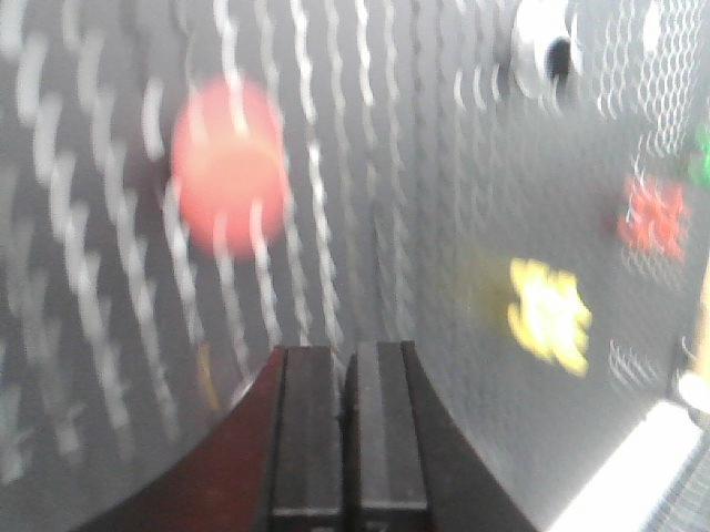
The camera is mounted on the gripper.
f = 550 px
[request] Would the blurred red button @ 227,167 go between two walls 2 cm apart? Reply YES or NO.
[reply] NO.
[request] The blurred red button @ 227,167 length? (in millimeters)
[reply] 64 mm.
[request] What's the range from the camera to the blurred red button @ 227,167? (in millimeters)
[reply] 177 mm.
